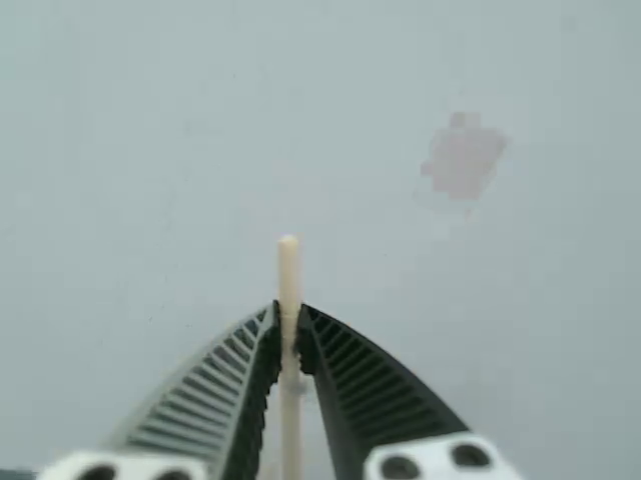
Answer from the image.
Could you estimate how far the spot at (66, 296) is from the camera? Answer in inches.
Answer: 11.4 in
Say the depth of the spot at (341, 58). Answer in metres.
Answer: 0.288 m
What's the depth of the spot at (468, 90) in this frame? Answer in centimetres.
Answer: 31.9 cm
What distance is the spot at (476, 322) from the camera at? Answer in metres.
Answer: 0.392 m
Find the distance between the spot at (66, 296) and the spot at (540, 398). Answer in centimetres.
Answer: 42.8 cm
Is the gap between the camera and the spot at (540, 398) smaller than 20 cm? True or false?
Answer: false
